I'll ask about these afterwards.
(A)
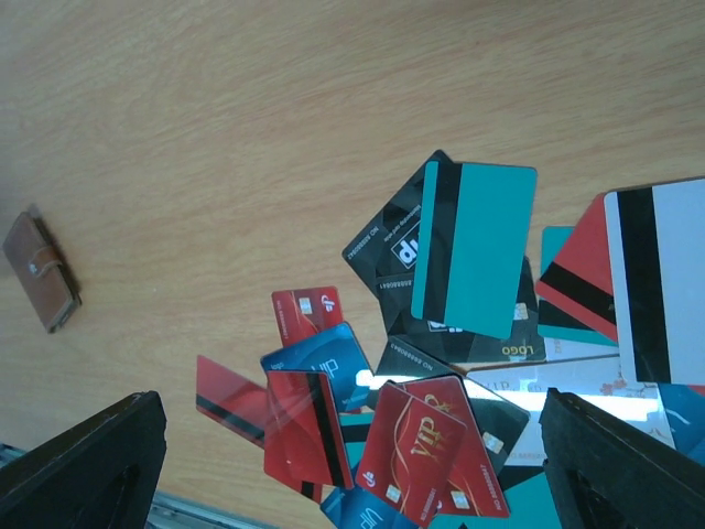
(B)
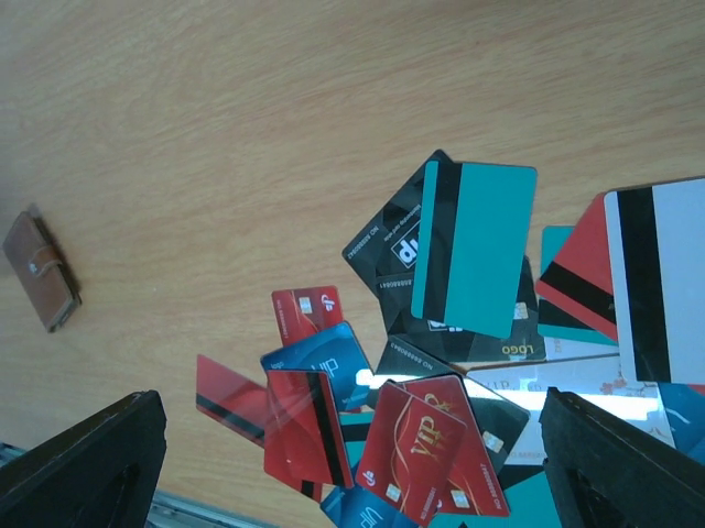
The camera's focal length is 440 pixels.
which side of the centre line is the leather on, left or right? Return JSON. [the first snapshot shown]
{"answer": "left"}
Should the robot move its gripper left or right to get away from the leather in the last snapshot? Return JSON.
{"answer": "right"}
